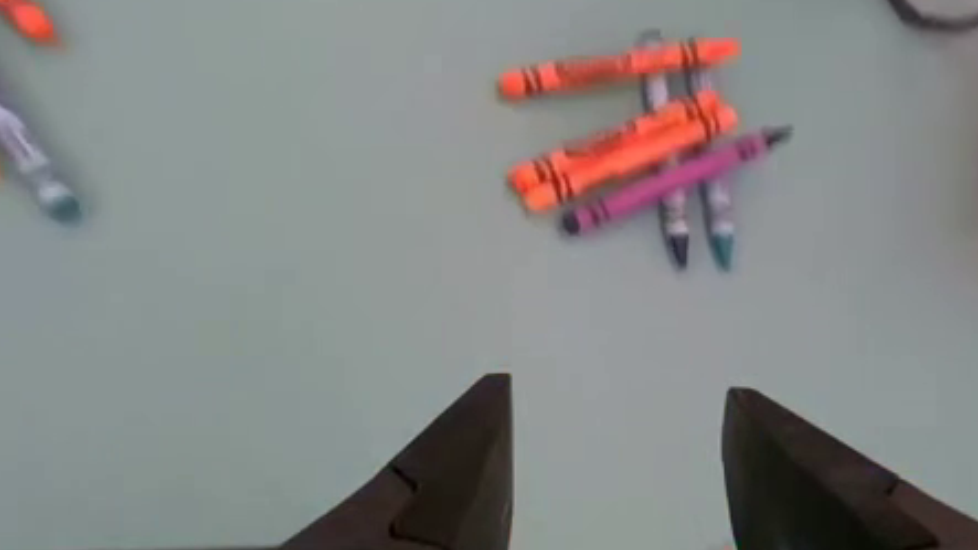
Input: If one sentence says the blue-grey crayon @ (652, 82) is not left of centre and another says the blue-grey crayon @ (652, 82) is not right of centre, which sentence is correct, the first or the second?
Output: The first
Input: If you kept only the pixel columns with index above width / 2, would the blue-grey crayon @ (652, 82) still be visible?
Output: Yes
